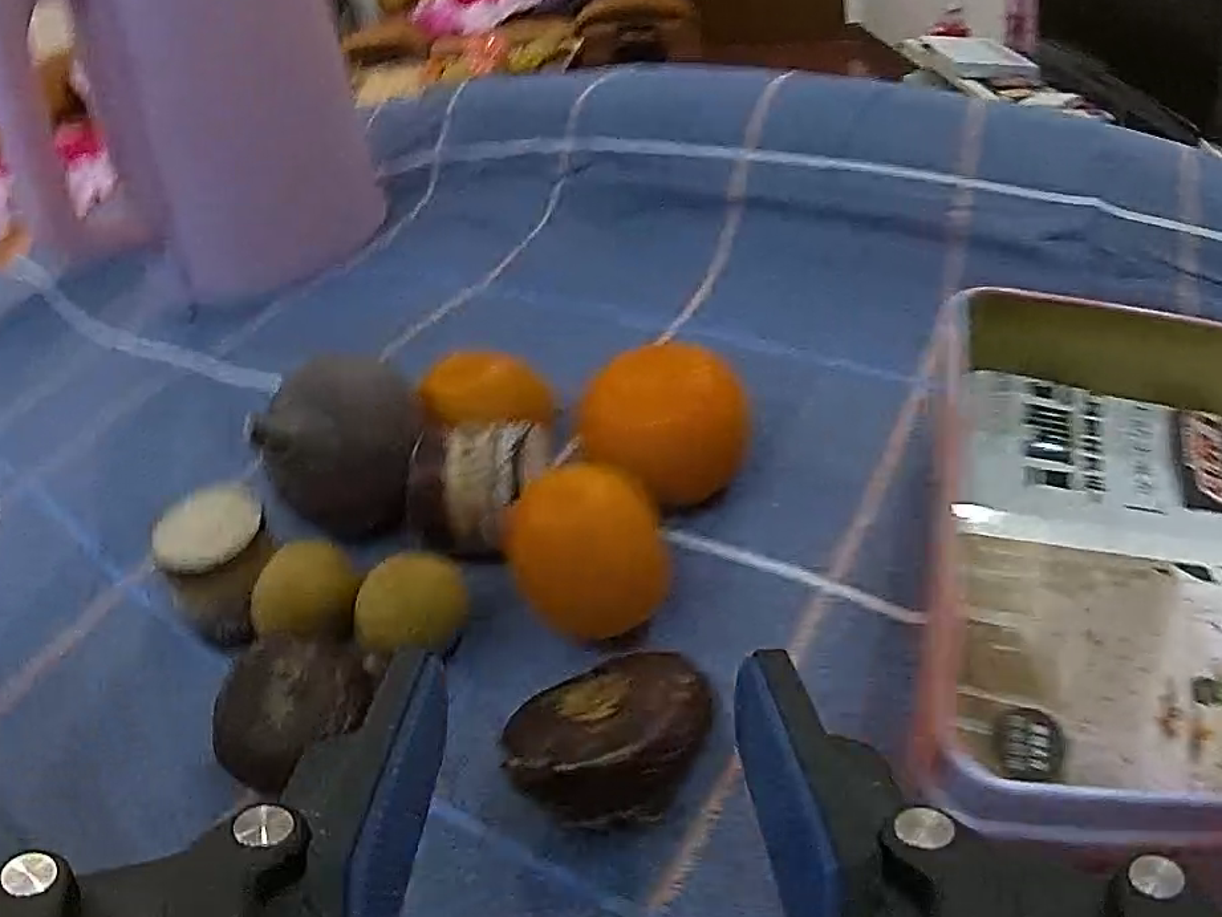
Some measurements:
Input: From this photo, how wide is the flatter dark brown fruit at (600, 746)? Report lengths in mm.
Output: 38
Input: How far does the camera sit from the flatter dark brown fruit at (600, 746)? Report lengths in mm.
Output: 139
